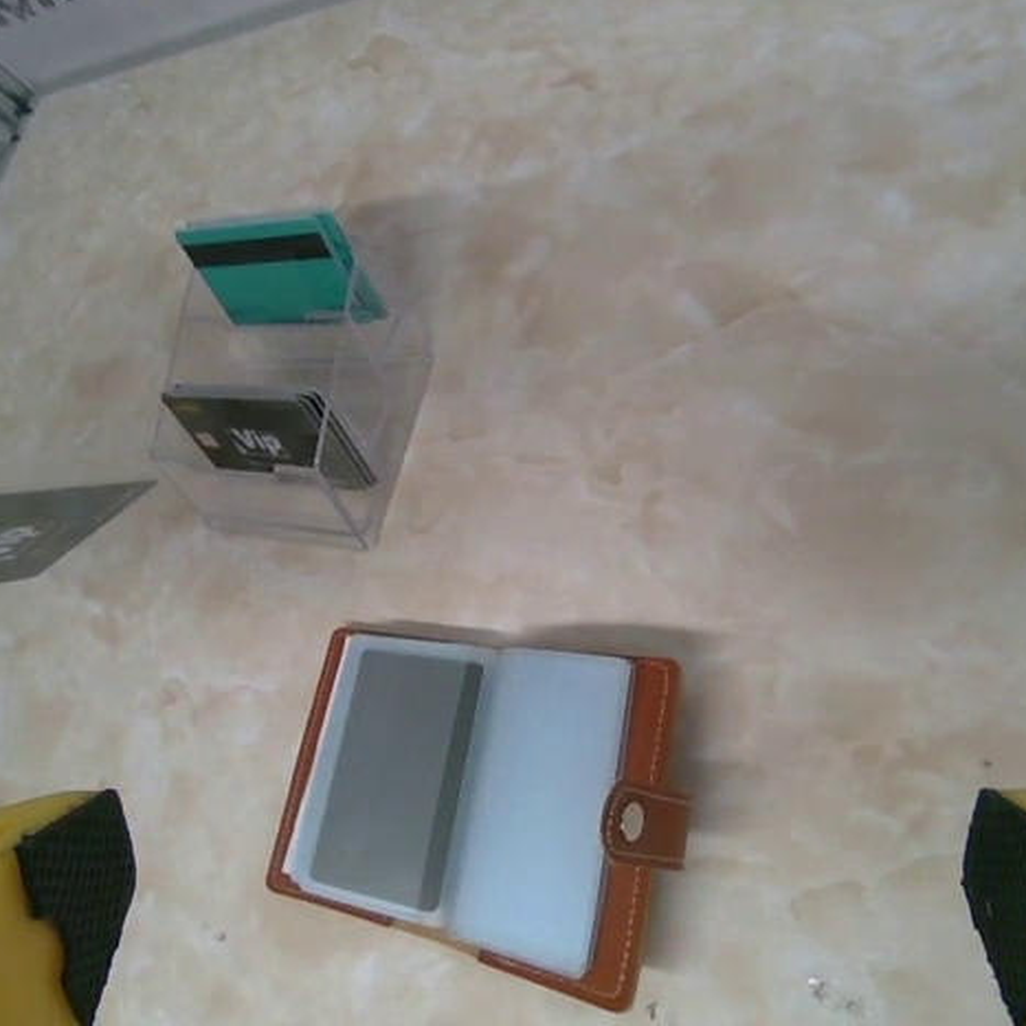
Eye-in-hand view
Question: Would a gripper entering from the left border of the photo reach the teal credit card seen at (273, 269) sooner than one entering from the right border?
Answer: Yes.

Question: Which side border of the image, right or left, has less space between it and the teal credit card seen at (273, 269)?
Answer: Left.

